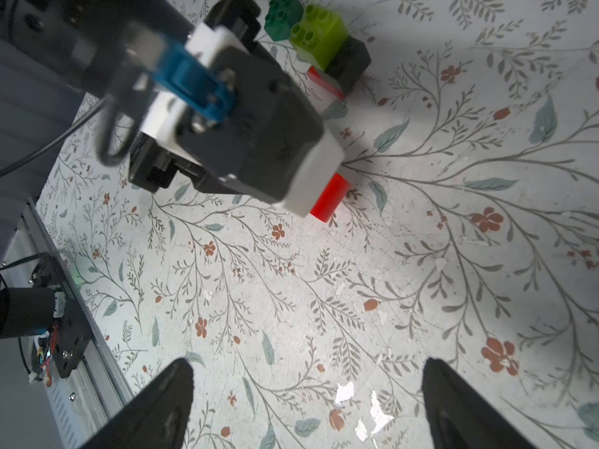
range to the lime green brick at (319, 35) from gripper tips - 8.1 inches
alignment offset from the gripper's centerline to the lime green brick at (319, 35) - right 0.2 inches and up 4.3 inches
